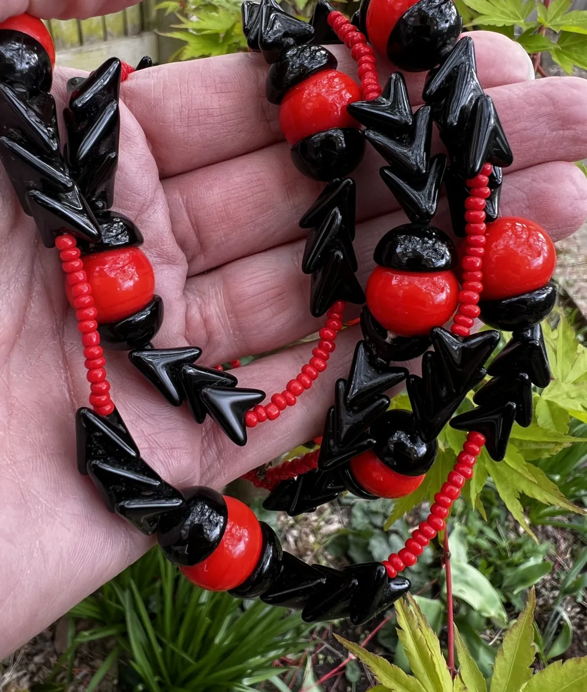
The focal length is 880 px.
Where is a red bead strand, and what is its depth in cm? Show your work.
Position in the image: (86, 323)
Edges: (66, 233), (106, 414)
Size in pixels = √((106 - 66)² + (414 - 233)²) = 185 px
True size ≈ 3.6 cm
Distance = focal length × true size / size in pixels = 880 × 3.6 / 185 = 17.1 cm
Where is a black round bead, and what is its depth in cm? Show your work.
Position in the image: (416, 249)
Edges: (375, 248), (455, 250)
Size in pixels = √((455 - 375)² + (250 - 248)²) = 80 px
True size ≈ 1.6 cm
Distance = focal length × true size / size in pixels = 880 × 1.6 / 80 = 17.6 cm
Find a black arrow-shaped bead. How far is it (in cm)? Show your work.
Position in the image: (407, 146)
Edges: (387, 162), (432, 124)
Size in pixels = √((432 - 387)² + (162 - 124)²) = 59 px
True size ≈ 1.2 cm
Distance = focal length × true size / size in pixels = 880 × 1.2 / 59 = 17.9 cm
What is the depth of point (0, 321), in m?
0.17
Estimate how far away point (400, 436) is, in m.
0.18
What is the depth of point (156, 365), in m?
0.18
